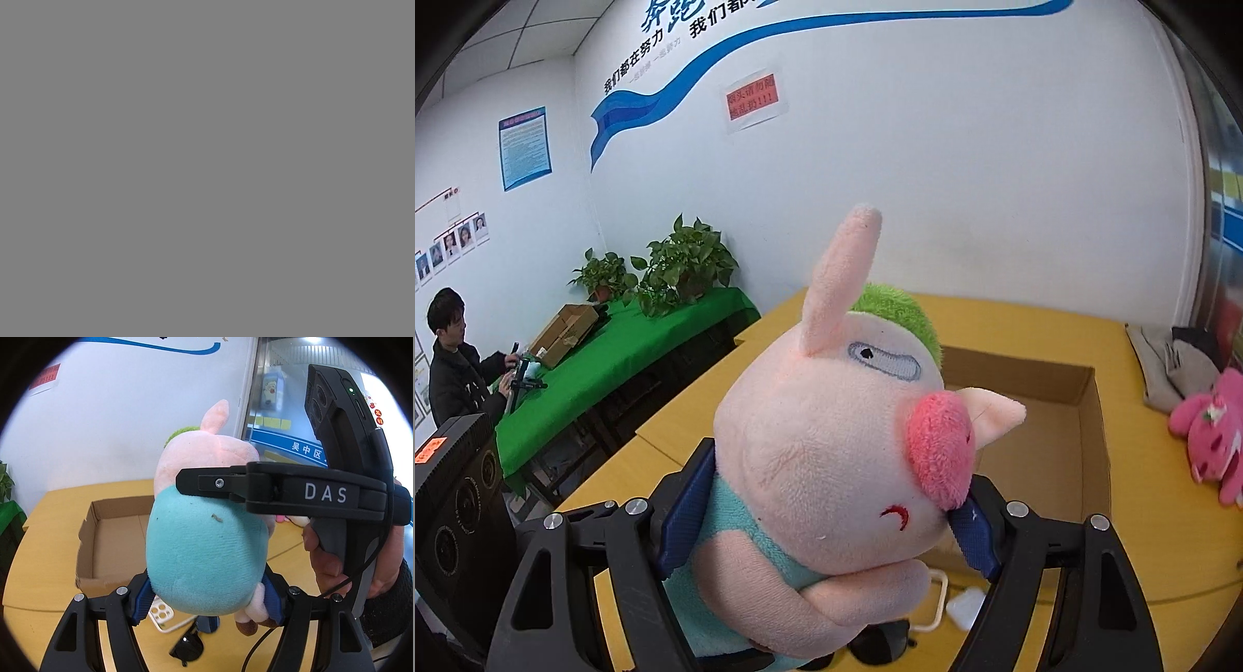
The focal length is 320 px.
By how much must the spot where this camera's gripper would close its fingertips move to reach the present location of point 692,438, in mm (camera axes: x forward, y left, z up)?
(389, 237, -111)

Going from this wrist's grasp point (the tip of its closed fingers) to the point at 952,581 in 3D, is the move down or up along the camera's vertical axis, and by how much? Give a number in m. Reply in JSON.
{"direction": "down", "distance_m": 0.199}

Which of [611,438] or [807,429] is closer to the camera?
[807,429]

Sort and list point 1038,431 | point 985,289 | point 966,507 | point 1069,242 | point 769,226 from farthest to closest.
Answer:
point 769,226
point 985,289
point 1069,242
point 1038,431
point 966,507

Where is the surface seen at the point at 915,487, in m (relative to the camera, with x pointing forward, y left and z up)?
(0.075, -0.023, -0.034)

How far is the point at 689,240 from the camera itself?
3.702ft

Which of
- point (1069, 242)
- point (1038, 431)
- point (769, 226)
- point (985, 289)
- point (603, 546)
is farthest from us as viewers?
point (769, 226)

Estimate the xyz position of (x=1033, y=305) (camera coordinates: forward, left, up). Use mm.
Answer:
(767, -602, 143)

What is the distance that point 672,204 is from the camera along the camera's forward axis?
4.079 feet

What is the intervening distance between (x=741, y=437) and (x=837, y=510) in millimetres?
33

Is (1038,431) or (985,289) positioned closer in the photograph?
(1038,431)

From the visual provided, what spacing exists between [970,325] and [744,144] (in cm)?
95.6

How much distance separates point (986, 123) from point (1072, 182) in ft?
0.879

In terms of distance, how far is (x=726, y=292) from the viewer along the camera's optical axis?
1.286 m

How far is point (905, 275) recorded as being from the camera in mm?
937

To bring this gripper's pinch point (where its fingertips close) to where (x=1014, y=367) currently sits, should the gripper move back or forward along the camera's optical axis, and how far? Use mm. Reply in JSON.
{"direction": "forward", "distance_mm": 350}

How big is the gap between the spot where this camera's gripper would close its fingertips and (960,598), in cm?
26.9

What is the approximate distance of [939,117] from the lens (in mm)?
614

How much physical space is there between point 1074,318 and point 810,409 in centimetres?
90.6

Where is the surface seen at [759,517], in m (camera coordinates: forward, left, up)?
(0.074, 0.017, -0.042)

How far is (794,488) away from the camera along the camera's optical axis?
70mm

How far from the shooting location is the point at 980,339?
660mm

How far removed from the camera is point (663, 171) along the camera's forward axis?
1.159 metres

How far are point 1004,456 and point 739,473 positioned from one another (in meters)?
0.405

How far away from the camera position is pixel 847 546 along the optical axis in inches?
2.76

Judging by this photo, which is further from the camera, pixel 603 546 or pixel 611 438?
pixel 611 438

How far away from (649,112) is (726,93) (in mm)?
537
